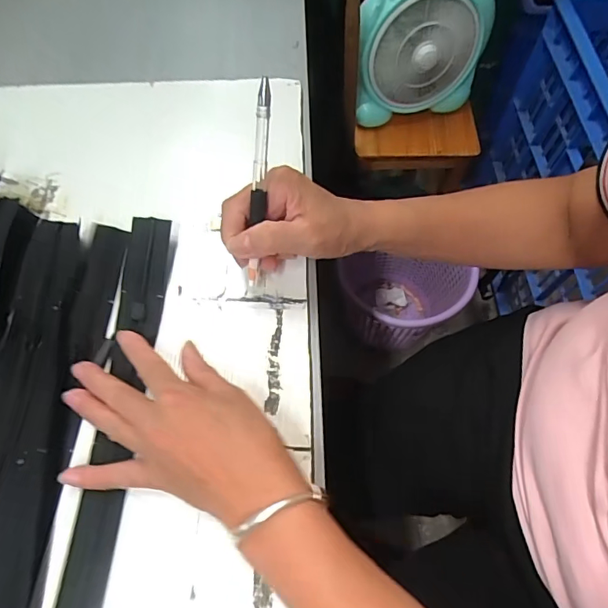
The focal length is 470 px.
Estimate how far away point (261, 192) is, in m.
0.319
